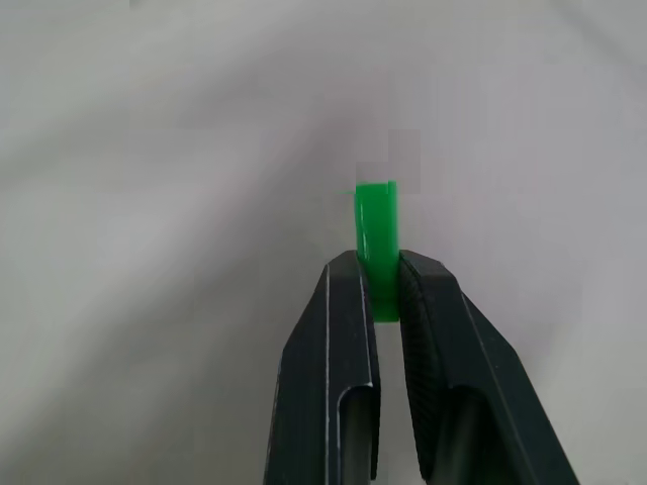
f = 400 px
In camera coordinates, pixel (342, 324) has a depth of 7 cm.
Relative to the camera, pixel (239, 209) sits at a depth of 12 cm.
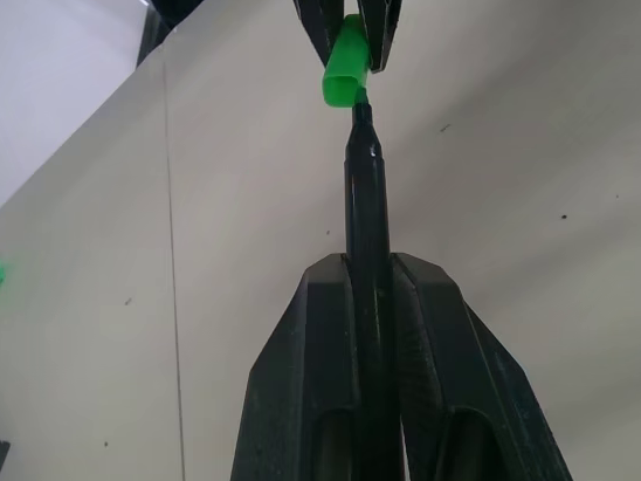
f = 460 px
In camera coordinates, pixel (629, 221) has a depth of 15 cm.
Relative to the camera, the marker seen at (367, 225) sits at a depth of 10 cm.
